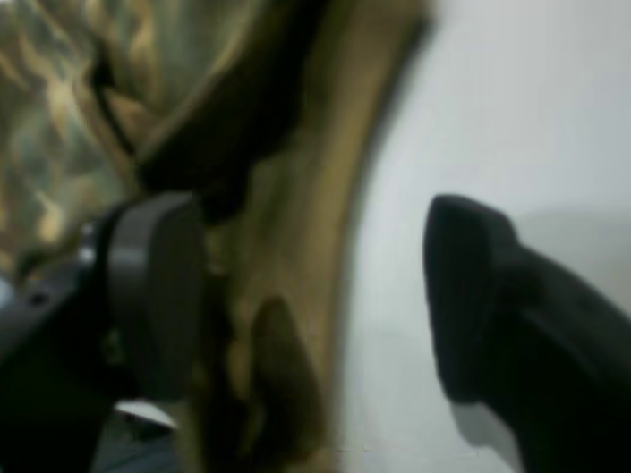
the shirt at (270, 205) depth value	16 centimetres
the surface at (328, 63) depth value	15 centimetres
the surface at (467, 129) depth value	13 centimetres
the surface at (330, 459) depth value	15 centimetres
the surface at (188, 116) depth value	16 centimetres
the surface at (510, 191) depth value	12 centimetres
